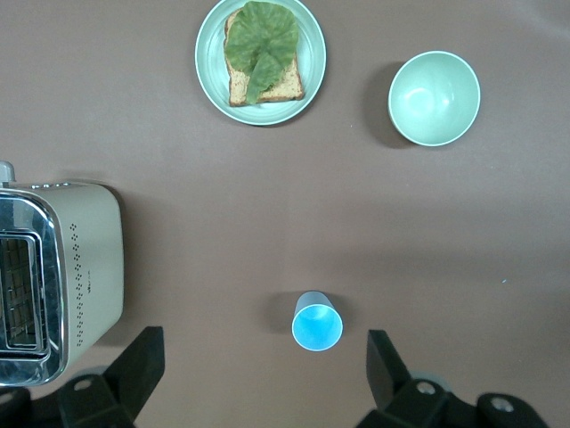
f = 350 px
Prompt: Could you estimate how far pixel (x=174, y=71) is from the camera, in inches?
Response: About 21.5 inches

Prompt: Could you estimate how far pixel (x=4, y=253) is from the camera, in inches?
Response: About 16.7 inches

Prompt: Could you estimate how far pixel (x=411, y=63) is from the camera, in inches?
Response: About 19.8 inches

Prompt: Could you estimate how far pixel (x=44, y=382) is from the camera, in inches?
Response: About 17.2 inches

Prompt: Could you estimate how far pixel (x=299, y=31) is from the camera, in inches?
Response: About 20.8 inches

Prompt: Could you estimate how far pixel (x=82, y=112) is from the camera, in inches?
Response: About 21.8 inches

